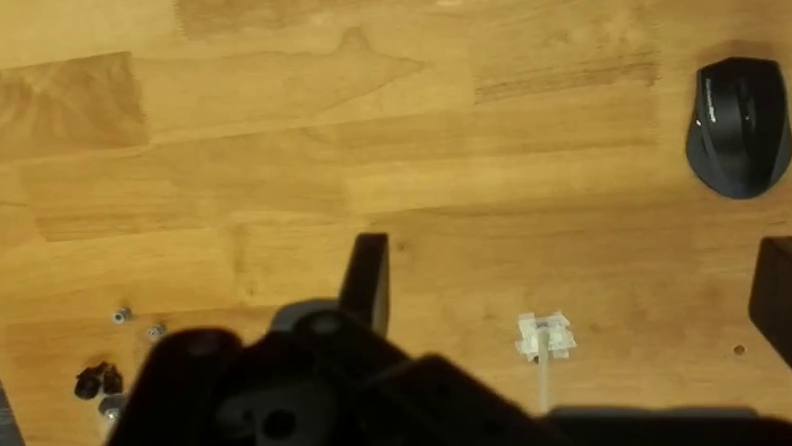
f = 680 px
Would a person facing the camera need to reach to their right to get the black mouse?
A: no
B: yes
=> A
If this photo were flipped top-to-bottom, on which side of centre would the black mouse be: right or left?
A: right
B: left
=> A
